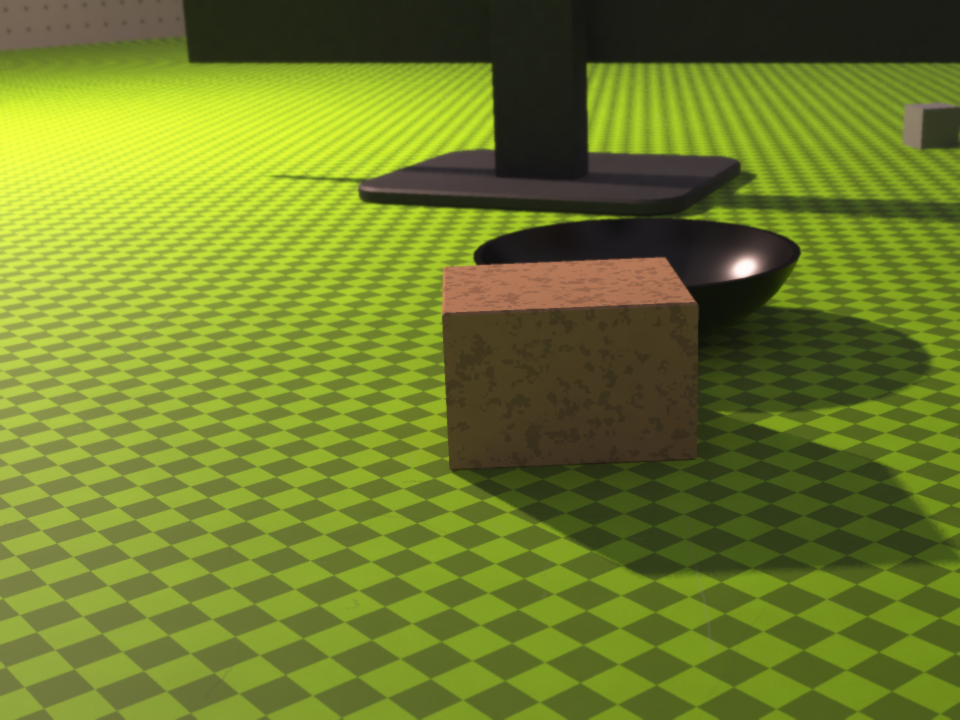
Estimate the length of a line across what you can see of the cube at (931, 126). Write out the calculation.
Physical span ≈ 3.2 cm
Endpoints: (931, 103), (931, 148)
Span in the image = 148 - 103 = 45 px
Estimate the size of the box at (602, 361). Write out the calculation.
Physical span ≈ 7.6 cm
Endpoints: (444, 368), (697, 358)
Span in the image = √((697 - 444)² + (368 - 358)²) = 253 px
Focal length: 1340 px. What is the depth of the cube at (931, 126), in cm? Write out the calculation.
Depth = focal length × physical span / span in the image = 1340 × 3.2 / 45 = 95.3 cm
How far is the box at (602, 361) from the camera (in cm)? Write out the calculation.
Depth = focal length × physical span / span in the image = 1340 × 7.6 / 253 = 40.3 cm
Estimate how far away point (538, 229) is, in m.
0.60
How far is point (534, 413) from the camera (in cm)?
40.7
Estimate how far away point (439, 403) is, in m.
0.47
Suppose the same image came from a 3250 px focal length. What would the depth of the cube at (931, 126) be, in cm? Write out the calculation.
Depth = focal length × physical span / span in the image = 3250 × 3.2 / 45 = 231.1 cm
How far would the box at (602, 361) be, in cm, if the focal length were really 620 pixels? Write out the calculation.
Depth = focal length × physical span / span in the image = 620 × 7.6 / 253 = 18.6 cm
